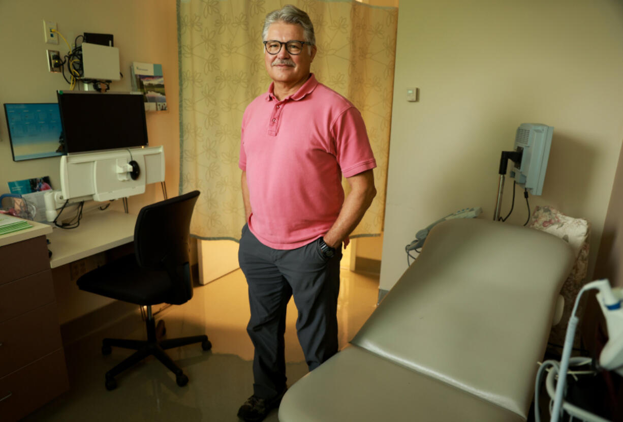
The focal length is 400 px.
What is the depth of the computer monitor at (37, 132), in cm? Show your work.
Opposite edges: (8, 132), (62, 132)
True span ≈ 26.8 cm
Span in pixels = 62 − 8 = 54 px
Depth = focal length × true span / span in pixels = 400 × 26.8 / 54 = 198.5 cm
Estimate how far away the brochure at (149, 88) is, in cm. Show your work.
Opposite edges: (145, 62), (150, 111)
True span ≈ 31.0 cm
Span in pixels = √((150 − 145)² + (111 − 62)²) = 49 px
Depth = focal length × true span / span in pixels = 400 × 31.0 / 49 = 253.1 cm
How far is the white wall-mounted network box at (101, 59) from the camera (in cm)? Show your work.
Opposite edges: (82, 61), (119, 61)
True span ≈ 20.2 cm
Span in pixels = 119 − 82 = 37 px
Depth = focal length × true span / span in pixels = 400 × 20.2 / 37 = 218.4 cm
